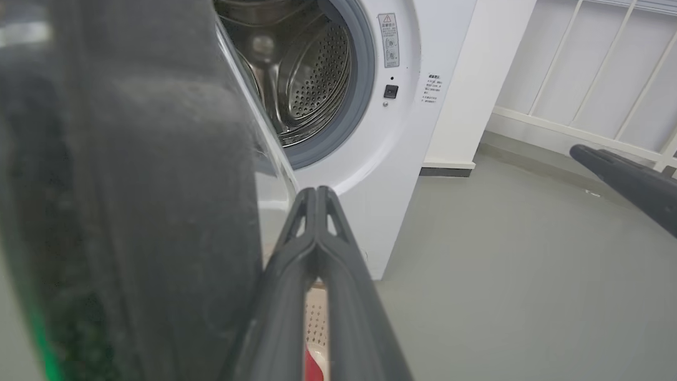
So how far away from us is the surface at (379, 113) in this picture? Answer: Close to 0.545 m.
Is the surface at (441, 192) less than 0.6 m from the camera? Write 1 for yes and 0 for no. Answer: 0
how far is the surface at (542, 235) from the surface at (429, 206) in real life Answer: Roughly 0.412 m.
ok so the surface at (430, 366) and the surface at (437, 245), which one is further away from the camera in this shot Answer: The surface at (437, 245) is farther.
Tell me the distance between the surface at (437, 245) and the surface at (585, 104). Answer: About 1.356 m.
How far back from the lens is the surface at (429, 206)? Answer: The camera is 1.173 m from the surface at (429, 206).
